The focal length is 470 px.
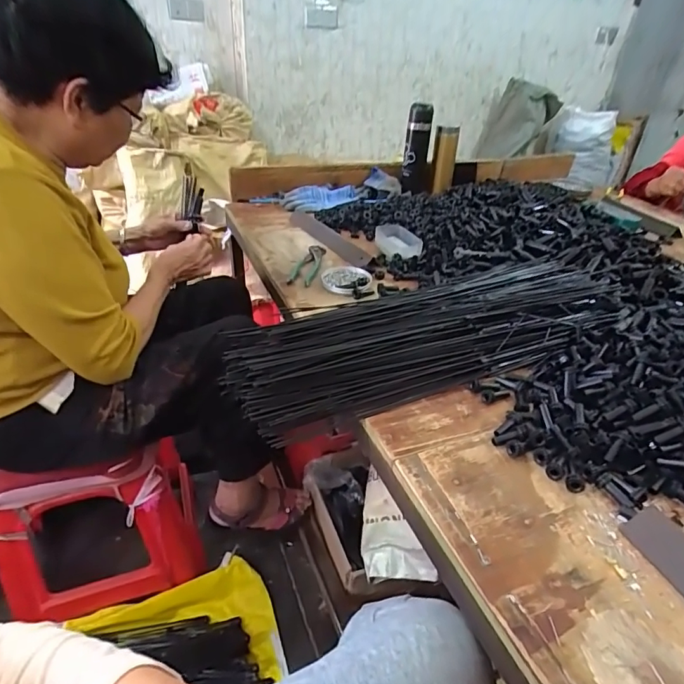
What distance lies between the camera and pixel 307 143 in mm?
2468

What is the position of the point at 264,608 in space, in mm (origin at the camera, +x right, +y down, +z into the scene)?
(-173, 589, 1040)

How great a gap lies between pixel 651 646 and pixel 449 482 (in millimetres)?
196

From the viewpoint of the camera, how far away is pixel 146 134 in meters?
1.95

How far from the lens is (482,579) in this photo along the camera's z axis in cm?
40.0

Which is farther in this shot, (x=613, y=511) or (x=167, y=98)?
(x=167, y=98)

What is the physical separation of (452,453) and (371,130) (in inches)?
93.44

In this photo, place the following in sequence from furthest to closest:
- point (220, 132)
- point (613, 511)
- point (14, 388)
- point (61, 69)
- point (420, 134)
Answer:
1. point (220, 132)
2. point (420, 134)
3. point (61, 69)
4. point (14, 388)
5. point (613, 511)

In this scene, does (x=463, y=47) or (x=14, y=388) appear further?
(x=463, y=47)

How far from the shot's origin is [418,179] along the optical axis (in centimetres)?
129.7

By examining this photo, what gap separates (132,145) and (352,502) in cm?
174.4

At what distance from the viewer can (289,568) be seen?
1151mm

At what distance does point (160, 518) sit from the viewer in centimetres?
101.2

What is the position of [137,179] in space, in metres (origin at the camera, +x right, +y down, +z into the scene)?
(-0.830, -0.658, 1.883)

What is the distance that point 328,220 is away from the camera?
1.05 meters

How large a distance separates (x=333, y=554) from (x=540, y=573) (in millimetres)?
651

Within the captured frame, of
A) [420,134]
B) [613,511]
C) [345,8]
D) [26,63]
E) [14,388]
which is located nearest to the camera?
[613,511]

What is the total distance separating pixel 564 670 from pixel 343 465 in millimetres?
825

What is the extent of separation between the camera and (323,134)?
7.889ft

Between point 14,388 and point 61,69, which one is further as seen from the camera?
point 61,69

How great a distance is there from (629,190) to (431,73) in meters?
1.52

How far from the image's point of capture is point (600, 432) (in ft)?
1.69

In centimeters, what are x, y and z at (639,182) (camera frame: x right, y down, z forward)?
(88.9, -47.5, 139.1)
